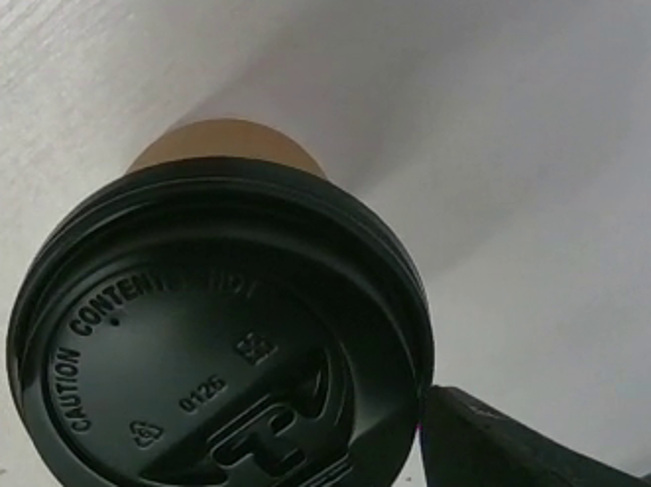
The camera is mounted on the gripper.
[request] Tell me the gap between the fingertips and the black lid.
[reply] around 1.4 cm
